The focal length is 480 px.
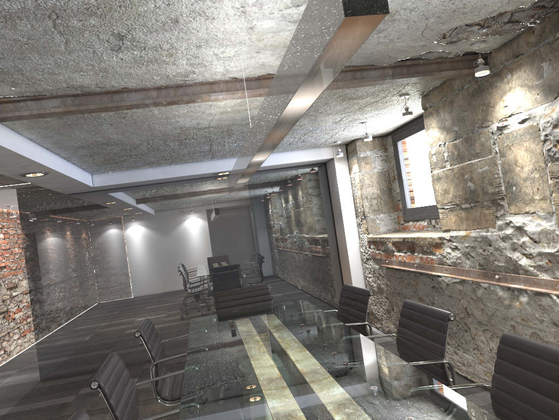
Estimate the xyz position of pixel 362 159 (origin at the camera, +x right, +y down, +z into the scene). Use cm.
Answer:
(92, -55, 534)

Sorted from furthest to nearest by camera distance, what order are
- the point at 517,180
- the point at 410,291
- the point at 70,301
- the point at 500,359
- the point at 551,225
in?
the point at 70,301, the point at 410,291, the point at 517,180, the point at 551,225, the point at 500,359

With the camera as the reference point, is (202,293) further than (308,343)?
Yes

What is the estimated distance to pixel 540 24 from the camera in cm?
241

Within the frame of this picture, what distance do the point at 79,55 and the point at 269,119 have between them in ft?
3.34

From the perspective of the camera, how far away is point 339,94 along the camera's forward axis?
3310 mm

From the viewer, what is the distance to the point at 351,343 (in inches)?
92.8

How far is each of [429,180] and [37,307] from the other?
14.5 ft

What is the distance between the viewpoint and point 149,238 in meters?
5.64

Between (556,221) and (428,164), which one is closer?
(556,221)

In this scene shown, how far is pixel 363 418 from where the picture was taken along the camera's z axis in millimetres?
1481

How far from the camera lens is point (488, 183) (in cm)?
299

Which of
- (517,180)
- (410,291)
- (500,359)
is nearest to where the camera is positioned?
(500,359)

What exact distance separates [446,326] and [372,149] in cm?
344

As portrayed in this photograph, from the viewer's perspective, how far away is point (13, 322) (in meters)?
4.86

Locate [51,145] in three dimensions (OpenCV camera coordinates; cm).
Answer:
(-169, -48, 358)

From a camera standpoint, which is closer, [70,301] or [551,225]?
[551,225]

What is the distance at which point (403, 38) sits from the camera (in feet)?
7.81

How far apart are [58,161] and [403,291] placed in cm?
323

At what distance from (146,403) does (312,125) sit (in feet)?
9.05

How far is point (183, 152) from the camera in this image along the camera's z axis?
4.69 meters

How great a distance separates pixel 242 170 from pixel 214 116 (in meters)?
1.03

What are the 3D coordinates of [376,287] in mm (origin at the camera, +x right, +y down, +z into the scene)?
(1047, 830, 5202)
